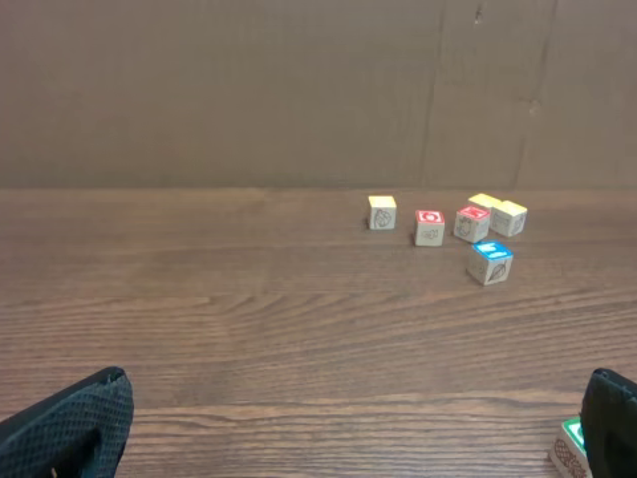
the point at (458, 136) depth estimate = 23.4 inches
nearer to lens (the point at (278, 373) / the point at (3, 209)) = the point at (278, 373)
more distant of the point at (52, 49) / the point at (429, 381) = the point at (52, 49)
the point at (35, 60) distance from lens = 21.6 inches
